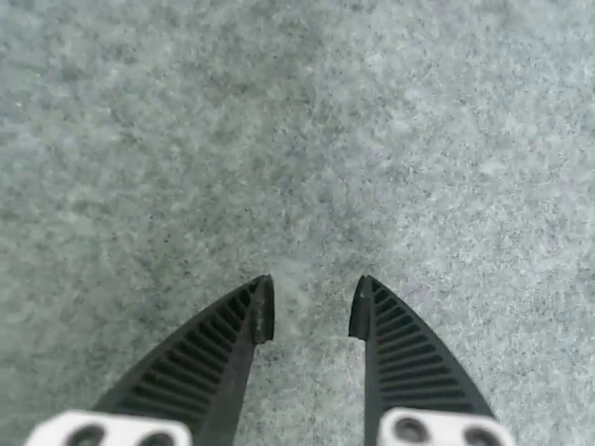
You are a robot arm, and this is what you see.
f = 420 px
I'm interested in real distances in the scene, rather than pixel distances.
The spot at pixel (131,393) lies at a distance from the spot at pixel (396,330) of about 6 cm.
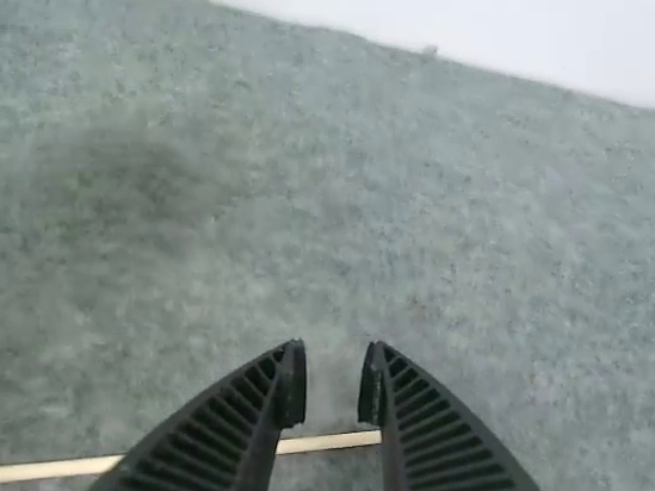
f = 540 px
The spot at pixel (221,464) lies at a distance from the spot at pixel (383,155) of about 27 cm.
